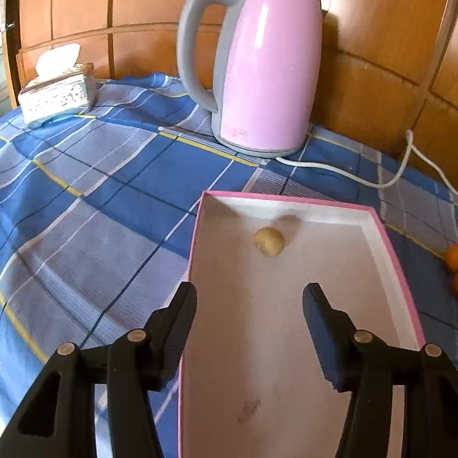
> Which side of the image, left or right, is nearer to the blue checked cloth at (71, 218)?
Left
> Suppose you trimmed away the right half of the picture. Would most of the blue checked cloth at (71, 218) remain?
Yes
